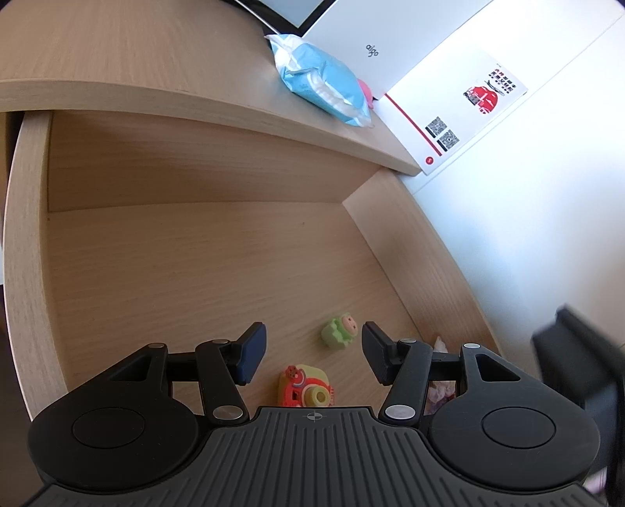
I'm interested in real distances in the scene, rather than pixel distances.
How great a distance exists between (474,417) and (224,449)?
0.182 feet

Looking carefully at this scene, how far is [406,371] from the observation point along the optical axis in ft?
0.261

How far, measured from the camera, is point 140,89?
141 millimetres

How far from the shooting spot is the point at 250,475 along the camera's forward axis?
42 mm

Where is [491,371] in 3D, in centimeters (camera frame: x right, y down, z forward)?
(5.7, 3.5, 7.5)

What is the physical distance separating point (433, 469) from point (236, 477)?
37 mm

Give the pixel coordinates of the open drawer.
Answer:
(27, 234)

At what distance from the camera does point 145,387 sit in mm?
65

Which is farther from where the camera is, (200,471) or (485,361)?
(485,361)

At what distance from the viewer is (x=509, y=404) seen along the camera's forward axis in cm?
5.4

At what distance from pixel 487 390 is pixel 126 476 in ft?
0.285

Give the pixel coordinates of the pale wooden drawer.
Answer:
(195,273)

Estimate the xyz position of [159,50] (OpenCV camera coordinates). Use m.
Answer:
(-0.127, -0.176, 0.173)

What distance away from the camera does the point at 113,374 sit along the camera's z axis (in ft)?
0.225

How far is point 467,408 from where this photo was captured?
0.186 feet

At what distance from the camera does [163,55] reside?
171 millimetres

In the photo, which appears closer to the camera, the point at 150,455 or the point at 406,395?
the point at 150,455

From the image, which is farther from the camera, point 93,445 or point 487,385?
point 487,385
